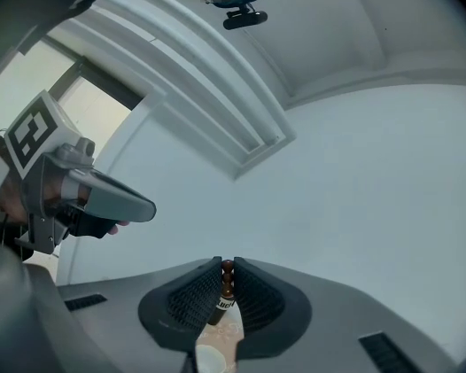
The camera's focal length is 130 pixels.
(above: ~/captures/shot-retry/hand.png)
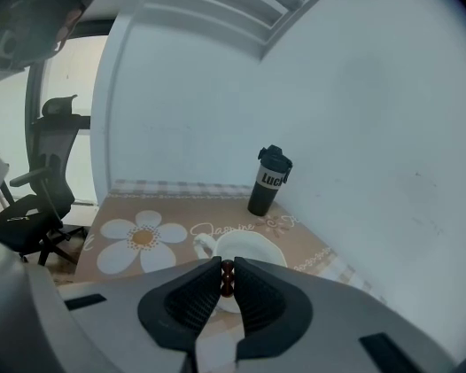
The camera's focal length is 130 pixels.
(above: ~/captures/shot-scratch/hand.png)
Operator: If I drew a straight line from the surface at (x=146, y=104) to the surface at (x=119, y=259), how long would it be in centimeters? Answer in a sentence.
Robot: I'd say 87.9 centimeters.
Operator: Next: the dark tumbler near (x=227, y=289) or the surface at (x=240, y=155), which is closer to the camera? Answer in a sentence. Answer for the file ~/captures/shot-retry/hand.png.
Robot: It looks like the dark tumbler near (x=227, y=289) is nearer.
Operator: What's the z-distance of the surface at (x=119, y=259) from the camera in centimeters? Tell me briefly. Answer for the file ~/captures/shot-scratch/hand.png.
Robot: Somewhere near 15.9 centimeters.
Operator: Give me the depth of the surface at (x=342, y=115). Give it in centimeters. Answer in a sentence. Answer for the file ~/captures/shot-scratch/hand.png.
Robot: The surface at (x=342, y=115) sits about 36.3 centimeters away.
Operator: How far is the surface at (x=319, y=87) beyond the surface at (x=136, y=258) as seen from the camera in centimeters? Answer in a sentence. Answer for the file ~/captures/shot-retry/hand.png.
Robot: The gap is 52.1 centimeters.
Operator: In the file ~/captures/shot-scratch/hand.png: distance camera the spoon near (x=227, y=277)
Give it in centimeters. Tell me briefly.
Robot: Looks like 9.6 centimeters.
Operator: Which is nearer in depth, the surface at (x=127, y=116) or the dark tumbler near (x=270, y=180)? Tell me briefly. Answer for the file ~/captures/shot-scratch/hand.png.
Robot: the dark tumbler near (x=270, y=180)
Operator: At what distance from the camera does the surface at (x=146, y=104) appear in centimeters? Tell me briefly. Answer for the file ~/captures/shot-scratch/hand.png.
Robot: About 66.4 centimeters.
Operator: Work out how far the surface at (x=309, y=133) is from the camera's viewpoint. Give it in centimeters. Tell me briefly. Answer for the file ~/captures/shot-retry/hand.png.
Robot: Roughly 92.3 centimeters from the viewpoint.
